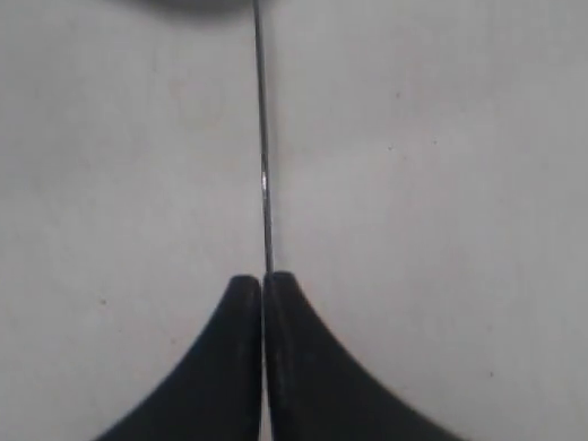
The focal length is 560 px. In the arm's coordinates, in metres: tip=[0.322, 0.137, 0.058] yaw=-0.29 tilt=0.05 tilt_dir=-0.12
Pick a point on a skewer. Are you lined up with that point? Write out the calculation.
Skewer: pixel (261, 88)
Spot straight below the gripper: (247, 191)
Offset right in the picture ≈ 0.004 m
Offset up in the picture ≈ 0.036 m
Picture right, in the arm's axes = (cos(yaw), sin(yaw)) = (cos(-0.29), sin(-0.29)) = (0.958, -0.286)
Picture up, in the arm's axes = (-sin(yaw), cos(yaw)) = (0.286, 0.958)
Move = offset right * picture right + offset up * picture up = 0.004 * (0.958, -0.286) + 0.036 * (0.286, 0.958) = (0.014, 0.033) m
Target = tip + move = (0.322, 0.137) + (0.014, 0.033) = (0.336, 0.170) m
Distance to move = sqrt(0.014^2 + 0.033^2) = 0.036 m
Lined up (within 0.02 m)? 0.036 >= 0.02, so no
